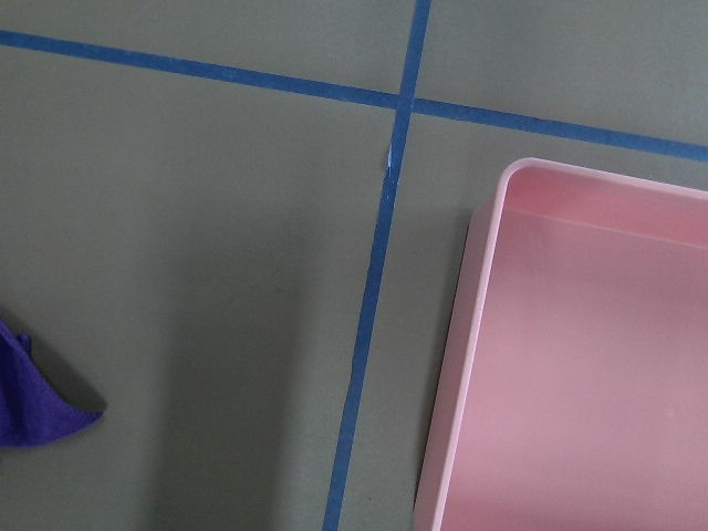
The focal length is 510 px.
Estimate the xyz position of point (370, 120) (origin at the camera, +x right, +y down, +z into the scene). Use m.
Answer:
(0.010, -0.098, 0.348)

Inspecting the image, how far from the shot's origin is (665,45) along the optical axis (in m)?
0.343

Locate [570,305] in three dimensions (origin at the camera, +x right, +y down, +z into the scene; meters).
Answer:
(0.145, 0.028, 0.344)

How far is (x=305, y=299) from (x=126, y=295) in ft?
0.406

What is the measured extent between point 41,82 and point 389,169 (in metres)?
0.248

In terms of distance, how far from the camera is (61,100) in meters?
0.352

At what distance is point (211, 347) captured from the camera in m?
0.352

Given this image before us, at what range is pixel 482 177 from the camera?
34.6cm

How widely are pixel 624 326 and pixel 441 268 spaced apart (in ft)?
0.421

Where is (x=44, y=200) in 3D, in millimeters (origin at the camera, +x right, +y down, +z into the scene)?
(-215, -44, 353)

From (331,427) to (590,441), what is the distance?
0.575 ft

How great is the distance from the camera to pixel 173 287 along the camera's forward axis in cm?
35.2

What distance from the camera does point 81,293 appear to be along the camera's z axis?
0.353 meters

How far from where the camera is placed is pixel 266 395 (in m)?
0.352

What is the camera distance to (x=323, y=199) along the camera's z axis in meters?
0.349

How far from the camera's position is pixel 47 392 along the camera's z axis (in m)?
0.336

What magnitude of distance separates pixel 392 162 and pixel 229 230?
0.396ft

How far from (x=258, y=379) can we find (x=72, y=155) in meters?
0.201
